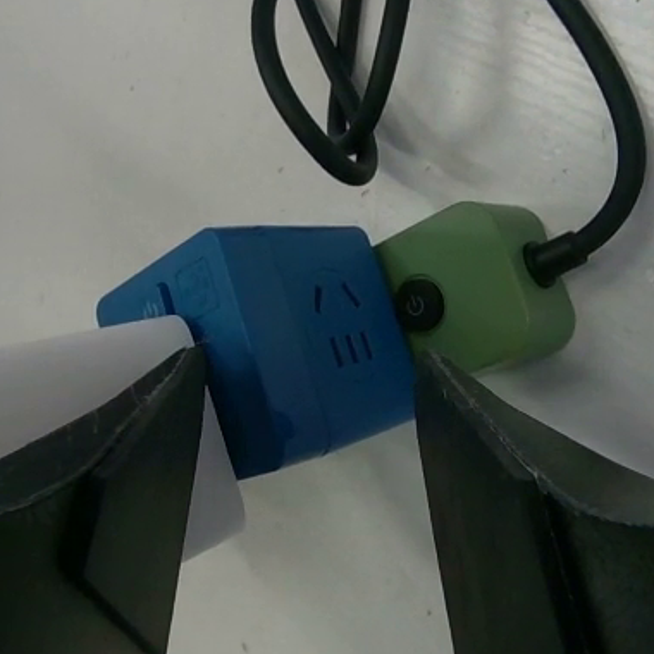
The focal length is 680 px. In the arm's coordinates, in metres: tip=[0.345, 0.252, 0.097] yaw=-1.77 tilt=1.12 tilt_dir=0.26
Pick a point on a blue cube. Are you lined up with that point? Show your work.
Blue cube: pixel (283, 334)
Where the gripper would land, going straight down: (492, 354)
Offset right in the image ≈ -0.011 m
Offset up in the image ≈ 0.007 m
Image right, in the arm's axes = (cos(yaw), sin(yaw)) = (cos(-1.77), sin(-1.77)) = (-0.198, -0.980)
Image up, in the arm's axes = (-sin(yaw), cos(yaw)) = (0.980, -0.198)
Move = offset right * image right + offset up * image up = -0.011 * (-0.198, -0.980) + 0.007 * (0.980, -0.198) = (0.009, 0.009) m
New position = tip + move = (0.345, 0.252) + (0.009, 0.009) = (0.354, 0.261) m
Distance to move = sqrt(0.009^2 + 0.009^2) = 0.013 m
Lined up (within 0.02 m)? 0.013 < 0.02, so yes
